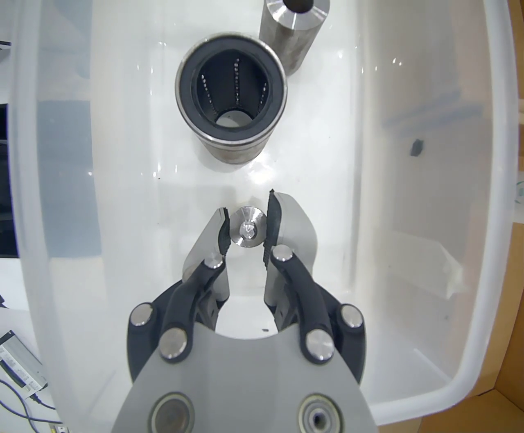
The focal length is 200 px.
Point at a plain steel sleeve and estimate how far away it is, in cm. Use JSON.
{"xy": [295, 29], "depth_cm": 10.4}
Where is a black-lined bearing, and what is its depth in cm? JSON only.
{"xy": [230, 102], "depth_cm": 13.4}
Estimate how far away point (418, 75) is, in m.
0.11
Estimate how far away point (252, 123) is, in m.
0.09
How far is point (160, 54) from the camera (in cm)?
14.6
